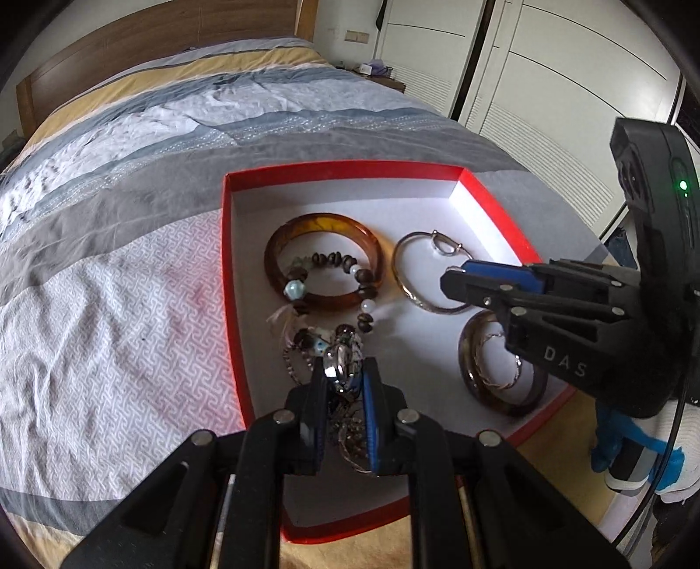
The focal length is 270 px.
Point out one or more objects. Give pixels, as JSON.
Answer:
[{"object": "beaded bracelet", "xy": [344, 261]}, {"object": "silver bangle", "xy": [407, 272]}, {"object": "striped bedspread", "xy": [110, 261]}, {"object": "silver metal bracelet", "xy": [340, 366]}, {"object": "amber bangle", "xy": [323, 224]}, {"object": "dark bangle", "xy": [503, 397]}]

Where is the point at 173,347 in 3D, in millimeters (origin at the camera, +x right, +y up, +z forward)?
(-97, -30, 126)

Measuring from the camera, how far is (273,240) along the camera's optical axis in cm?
16.3

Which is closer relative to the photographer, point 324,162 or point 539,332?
point 539,332

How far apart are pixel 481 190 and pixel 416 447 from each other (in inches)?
8.44

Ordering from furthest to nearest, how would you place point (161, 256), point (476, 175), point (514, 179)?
point (514, 179), point (476, 175), point (161, 256)

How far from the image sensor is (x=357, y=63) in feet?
4.23

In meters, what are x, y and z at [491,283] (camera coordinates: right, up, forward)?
(0.079, 0.006, 0.131)

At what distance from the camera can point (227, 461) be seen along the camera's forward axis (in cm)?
6.3

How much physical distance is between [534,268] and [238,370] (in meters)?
0.17

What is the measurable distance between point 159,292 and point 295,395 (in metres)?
0.12

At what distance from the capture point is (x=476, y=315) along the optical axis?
6.46 inches

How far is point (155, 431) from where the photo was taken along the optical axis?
3.93 inches

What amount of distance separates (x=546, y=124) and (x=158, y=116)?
128.8 centimetres

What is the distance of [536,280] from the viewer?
13.2 cm

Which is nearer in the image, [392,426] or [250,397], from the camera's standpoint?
[392,426]

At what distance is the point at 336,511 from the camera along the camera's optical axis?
0.09 metres

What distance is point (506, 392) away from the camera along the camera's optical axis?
142 millimetres
